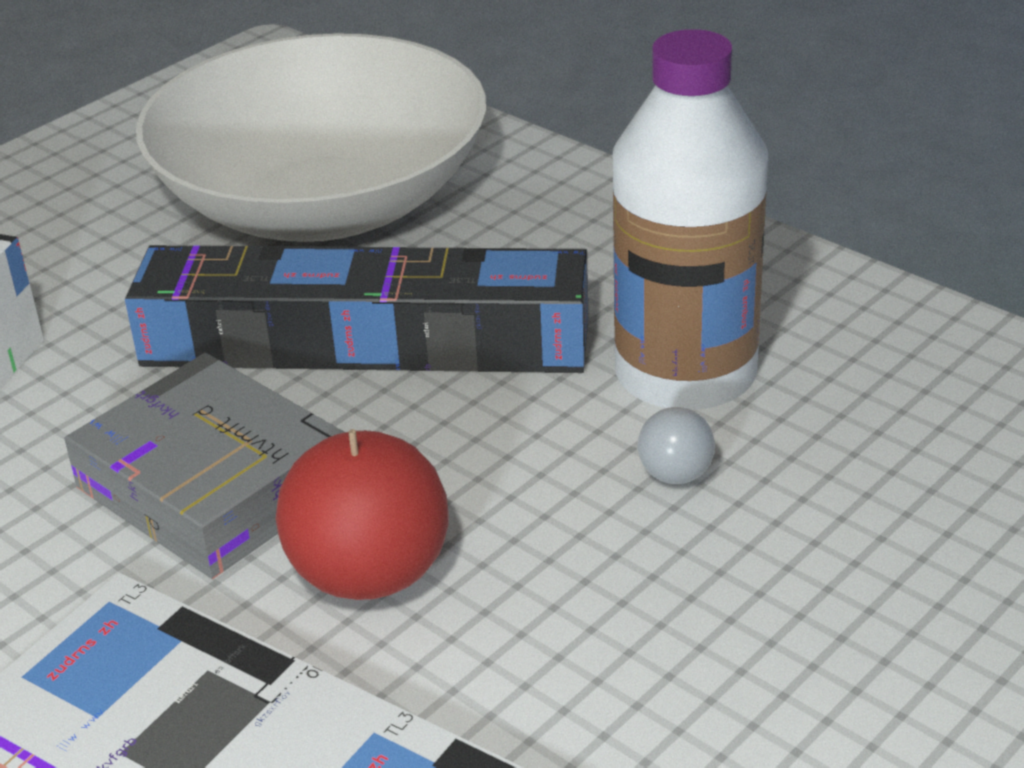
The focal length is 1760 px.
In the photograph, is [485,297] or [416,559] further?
[485,297]

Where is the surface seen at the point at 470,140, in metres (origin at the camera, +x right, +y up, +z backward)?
(-0.019, 0.114, -0.825)

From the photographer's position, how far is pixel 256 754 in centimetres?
57.9

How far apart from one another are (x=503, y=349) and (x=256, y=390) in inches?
4.28

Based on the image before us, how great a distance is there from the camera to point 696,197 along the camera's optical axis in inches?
26.39

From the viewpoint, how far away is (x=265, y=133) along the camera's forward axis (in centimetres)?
91.2

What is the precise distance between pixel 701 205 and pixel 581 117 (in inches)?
86.18

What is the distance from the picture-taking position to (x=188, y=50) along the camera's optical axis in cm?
308.7

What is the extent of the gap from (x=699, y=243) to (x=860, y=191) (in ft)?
6.541

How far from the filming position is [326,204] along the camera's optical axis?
789mm

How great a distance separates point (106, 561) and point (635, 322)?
0.754ft

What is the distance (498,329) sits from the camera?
74.4 centimetres

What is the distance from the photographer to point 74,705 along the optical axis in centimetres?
60.0

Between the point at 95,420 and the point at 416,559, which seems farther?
the point at 95,420

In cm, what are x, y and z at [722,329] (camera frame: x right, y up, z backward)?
(8.5, 2.2, -71.0)

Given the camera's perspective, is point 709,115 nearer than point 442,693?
No

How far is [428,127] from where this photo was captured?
0.897m
